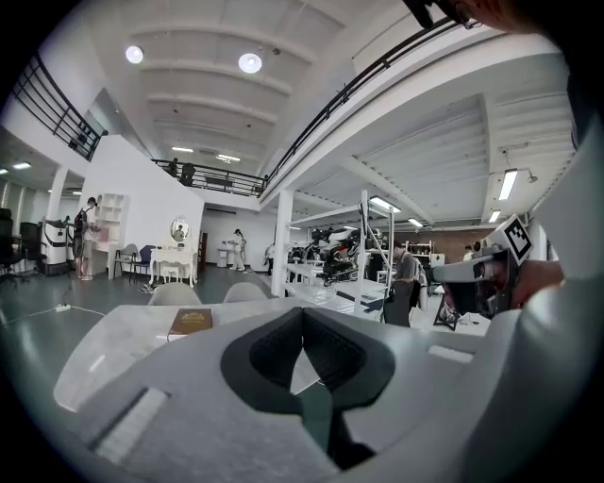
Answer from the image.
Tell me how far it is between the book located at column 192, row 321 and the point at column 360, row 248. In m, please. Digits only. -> 1.39
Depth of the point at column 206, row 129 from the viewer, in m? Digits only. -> 4.94
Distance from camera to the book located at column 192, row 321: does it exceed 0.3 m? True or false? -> true
